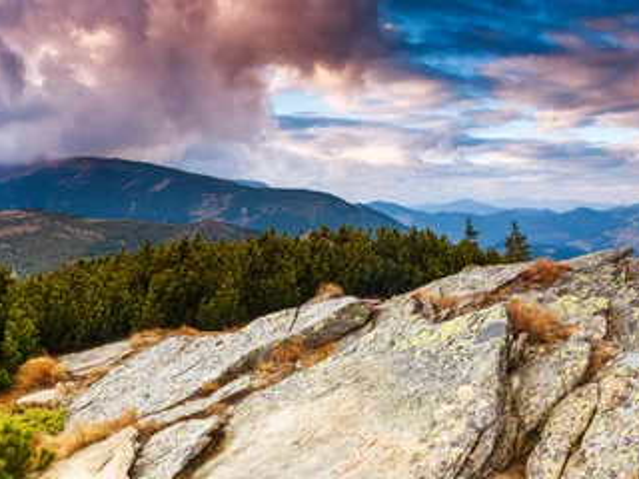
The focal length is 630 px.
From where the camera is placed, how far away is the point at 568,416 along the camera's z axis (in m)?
10.5

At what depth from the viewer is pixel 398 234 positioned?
33.3 m

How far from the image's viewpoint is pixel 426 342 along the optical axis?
44.4 feet

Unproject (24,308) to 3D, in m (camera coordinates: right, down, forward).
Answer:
(-11.16, 2.63, 22.64)

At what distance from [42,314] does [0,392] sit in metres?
5.35

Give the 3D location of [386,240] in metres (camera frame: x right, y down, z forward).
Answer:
(3.27, 0.06, 32.11)

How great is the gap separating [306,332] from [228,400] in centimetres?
357

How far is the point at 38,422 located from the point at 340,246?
18.0 meters

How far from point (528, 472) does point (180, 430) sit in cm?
629

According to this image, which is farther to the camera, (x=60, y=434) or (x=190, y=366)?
(x=190, y=366)

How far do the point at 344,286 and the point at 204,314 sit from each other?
653 cm

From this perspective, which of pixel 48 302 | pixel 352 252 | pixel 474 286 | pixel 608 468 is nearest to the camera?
pixel 608 468

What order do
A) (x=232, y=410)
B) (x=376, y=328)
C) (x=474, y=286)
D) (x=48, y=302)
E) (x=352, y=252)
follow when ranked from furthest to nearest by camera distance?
(x=352, y=252) → (x=48, y=302) → (x=474, y=286) → (x=376, y=328) → (x=232, y=410)

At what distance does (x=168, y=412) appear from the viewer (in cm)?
1349

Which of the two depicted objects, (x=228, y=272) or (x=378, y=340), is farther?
(x=228, y=272)

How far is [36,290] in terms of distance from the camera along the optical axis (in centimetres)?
2500

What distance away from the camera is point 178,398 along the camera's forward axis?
1443cm

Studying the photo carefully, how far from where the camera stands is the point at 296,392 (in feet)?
43.7

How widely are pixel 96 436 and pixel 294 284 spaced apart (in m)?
14.5

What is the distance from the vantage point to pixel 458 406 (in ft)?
35.0

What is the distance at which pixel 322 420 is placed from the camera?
1178 centimetres

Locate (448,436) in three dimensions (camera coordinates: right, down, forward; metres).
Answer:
(1.96, 3.05, 10.06)

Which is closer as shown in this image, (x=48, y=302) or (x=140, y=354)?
(x=140, y=354)
